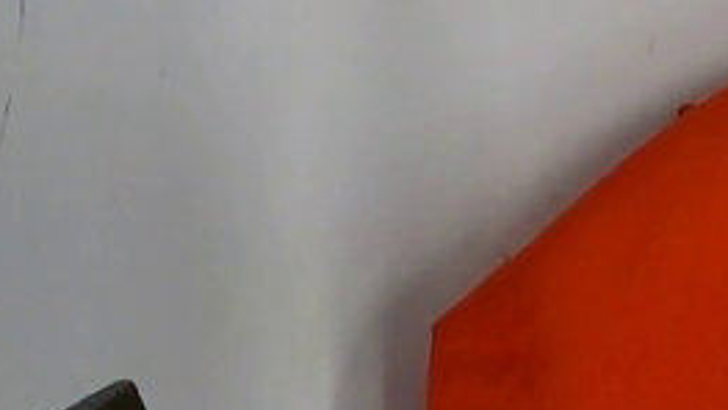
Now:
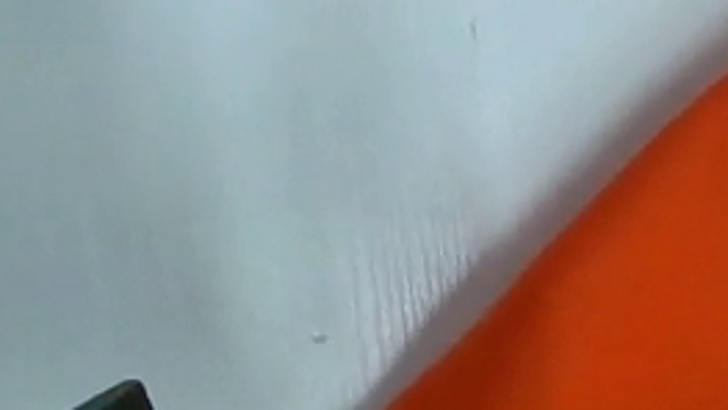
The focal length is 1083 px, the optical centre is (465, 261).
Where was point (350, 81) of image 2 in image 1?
[562, 90]
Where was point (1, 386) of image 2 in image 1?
[281, 269]
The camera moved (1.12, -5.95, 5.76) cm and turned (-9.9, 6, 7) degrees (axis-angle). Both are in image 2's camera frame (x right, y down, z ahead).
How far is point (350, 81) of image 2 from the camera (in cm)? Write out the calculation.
Match in image 1: (562, 90)
Lens distortion: small
Without the rotation = (562, 90) rotated by (9.9, -6, -7) degrees = (416, -112)
Parallax in y = -112 − 81 = -193 px
Pixels from centre = -112 − 261 = -373 px
Depth = (focal length × move down − pixels from centre × move ahead) ÷ parallax = (1083 × (-5.95) − (-373) × 5.76) ÷ (-193) = (-6443.85 − (-2148.48)) ÷ (-193) = -4295.37 ÷ (-193) = 22.3 cm
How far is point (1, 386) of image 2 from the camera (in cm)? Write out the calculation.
Match in image 1: (281, 269)
Lens distortion: small
Without the rotation = (281, 269) rotated by (9.9, -6, -7) degrees = (150, 109)
Parallax in y = 109 − 386 = -277 px
Pixels from centre = 109 − 261 = -152 px
Depth = (focal length × move down − pixels from centre × move ahead) ÷ parallax = (1083 × (-5.95) − (-152) × 5.76) ÷ (-277) = (-6443.85 − (-875.52)) ÷ (-277) = -5568.33 ÷ (-277) = 20.1 cm
